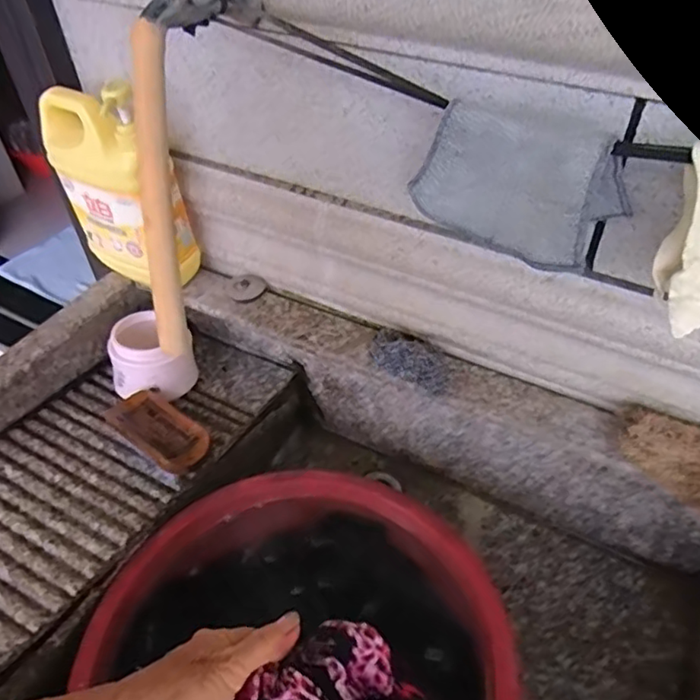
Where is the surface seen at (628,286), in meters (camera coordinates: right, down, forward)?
(0.235, -0.054, 0.515)

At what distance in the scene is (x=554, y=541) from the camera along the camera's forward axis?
731 mm

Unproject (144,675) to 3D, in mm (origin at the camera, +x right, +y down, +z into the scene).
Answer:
(-111, 176, 329)

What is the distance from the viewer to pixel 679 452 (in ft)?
1.73

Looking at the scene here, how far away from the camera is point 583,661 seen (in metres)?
0.64

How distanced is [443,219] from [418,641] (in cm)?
38.1

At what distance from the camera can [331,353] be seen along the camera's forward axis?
67.7 centimetres

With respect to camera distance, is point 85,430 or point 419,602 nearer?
point 419,602

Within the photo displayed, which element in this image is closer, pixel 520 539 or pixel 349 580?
pixel 349 580

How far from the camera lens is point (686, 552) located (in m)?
0.66

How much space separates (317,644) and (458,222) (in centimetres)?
31.9

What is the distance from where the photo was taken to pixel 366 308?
69.2cm

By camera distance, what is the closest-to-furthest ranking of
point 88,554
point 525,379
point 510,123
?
point 510,123 < point 88,554 < point 525,379

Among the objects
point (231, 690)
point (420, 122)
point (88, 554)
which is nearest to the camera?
point (231, 690)

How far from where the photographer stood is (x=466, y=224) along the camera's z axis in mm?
475

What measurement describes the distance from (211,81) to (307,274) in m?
0.22

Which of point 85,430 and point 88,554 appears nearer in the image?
point 88,554

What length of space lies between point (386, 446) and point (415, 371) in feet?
0.71

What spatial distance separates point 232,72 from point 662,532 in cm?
65.4

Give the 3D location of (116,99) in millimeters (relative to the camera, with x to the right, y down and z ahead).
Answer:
(-223, -239, 579)

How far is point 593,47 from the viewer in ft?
1.30

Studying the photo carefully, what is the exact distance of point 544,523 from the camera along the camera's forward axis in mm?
747

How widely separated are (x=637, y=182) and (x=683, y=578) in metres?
0.48
